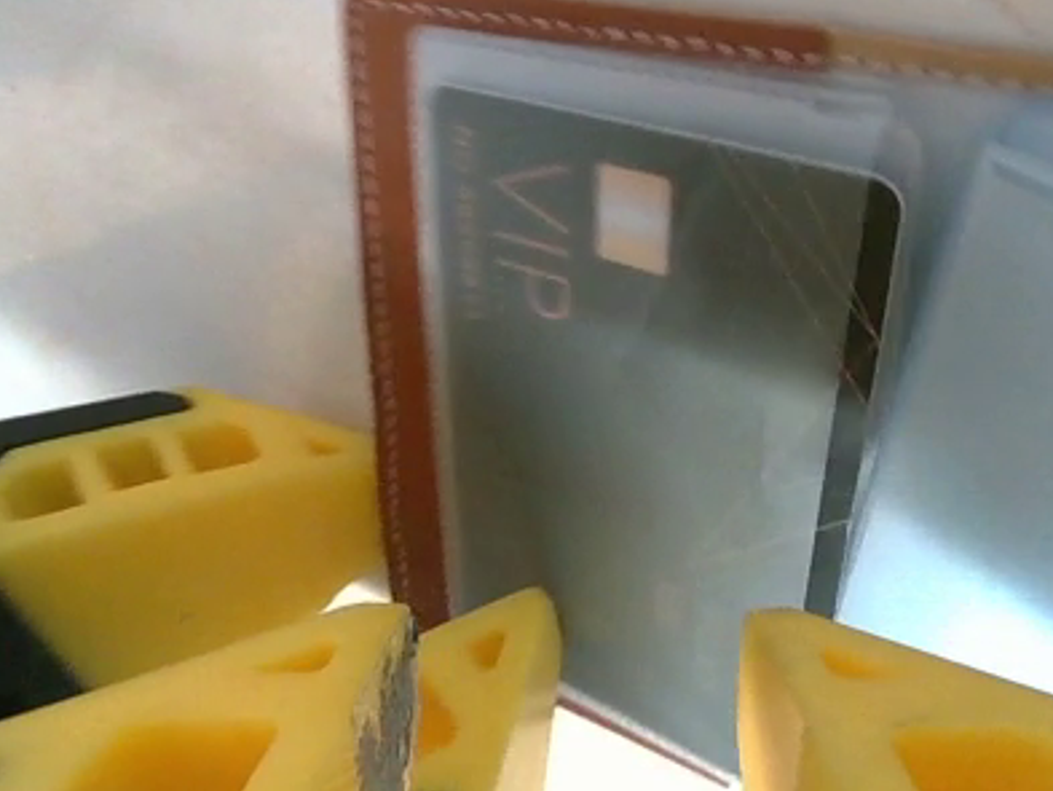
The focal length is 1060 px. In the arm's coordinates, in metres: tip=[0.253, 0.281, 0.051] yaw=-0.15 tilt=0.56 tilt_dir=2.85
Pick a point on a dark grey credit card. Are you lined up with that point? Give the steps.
Dark grey credit card: pixel (660, 301)
Going straight down, the gripper lands at: (724, 485)
Offset right in the image ~ -0.009 m
Offset up in the image ~ 0.020 m
Image right, in the arm's axes = (cos(yaw), sin(yaw)) = (cos(-0.15), sin(-0.15)) = (0.989, -0.149)
Image up, in the arm's axes = (-sin(yaw), cos(yaw)) = (0.149, 0.989)
Move = offset right * image right + offset up * image up = -0.009 * (0.989, -0.149) + 0.020 * (0.149, 0.989) = (-0.006, 0.021) m
Goal = tip + move = (0.253, 0.281) + (-0.006, 0.021) = (0.247, 0.302) m
Length of the move = sqrt((-0.006)**2 + 0.021**2) = 0.022 m
Lined up (within 0.02 m)? 0.022 >= 0.02, so no
